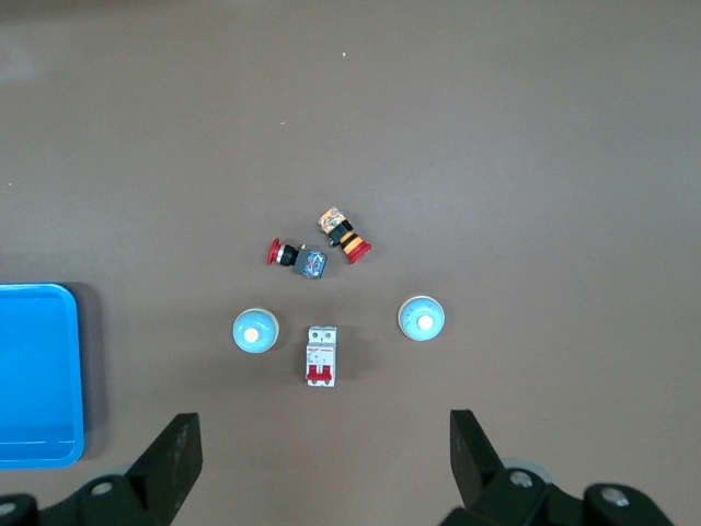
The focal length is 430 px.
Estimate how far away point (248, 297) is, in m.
0.61
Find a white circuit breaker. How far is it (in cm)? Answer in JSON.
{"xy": [322, 336], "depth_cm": 56.7}
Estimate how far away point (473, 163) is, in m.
0.59
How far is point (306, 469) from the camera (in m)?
0.62
